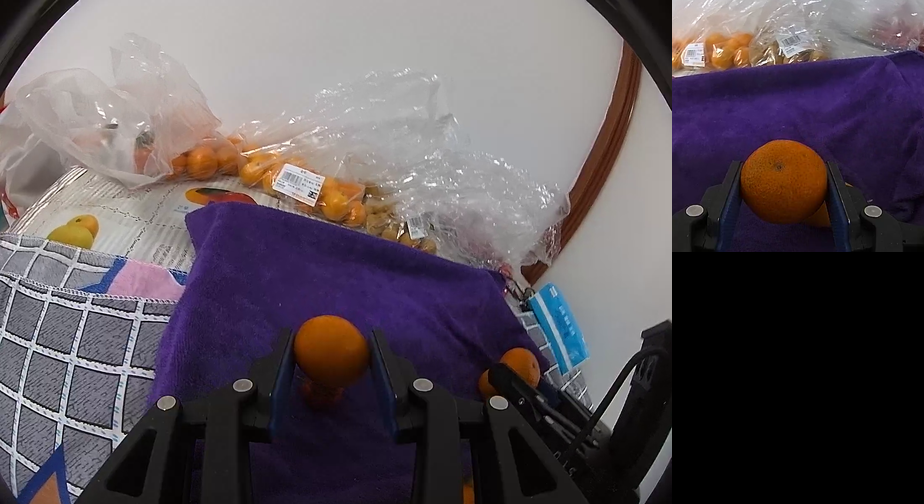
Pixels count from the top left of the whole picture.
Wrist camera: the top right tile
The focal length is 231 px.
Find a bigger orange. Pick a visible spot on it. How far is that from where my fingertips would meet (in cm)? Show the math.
Where the fingertips would meet: pixel (785, 172), depth ≈ 12.9 cm
Bigger orange: pixel (783, 184), depth ≈ 9.1 cm
Ahead = object depth − fingertip depth = 9.1 − 12.9 = -3.8 cm
Right of the fingertips ≈ -0.1 cm
Down from the fingertips ≈ -0.6 cm
Distance = √(ahead² + right² + down²) = √((-3.8)² + (-0.1)² + (-0.6)²) = 3.8 cm
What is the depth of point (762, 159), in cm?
10.1
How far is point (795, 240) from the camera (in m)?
0.126
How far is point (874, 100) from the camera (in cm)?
20.3
